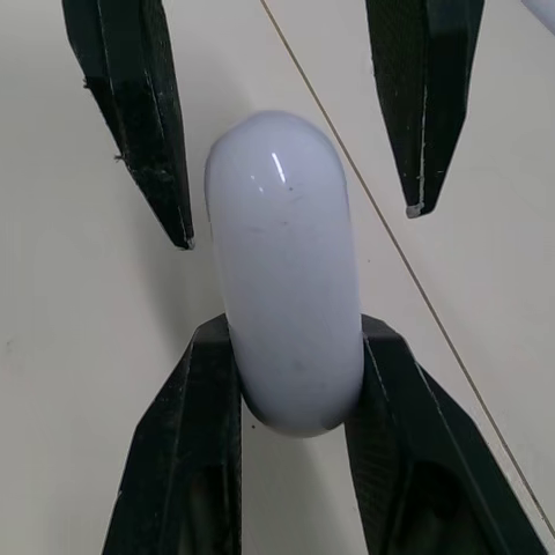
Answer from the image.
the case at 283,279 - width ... 2.1 centimetres
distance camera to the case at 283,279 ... 6.5 centimetres
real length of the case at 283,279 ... 5.2 centimetres
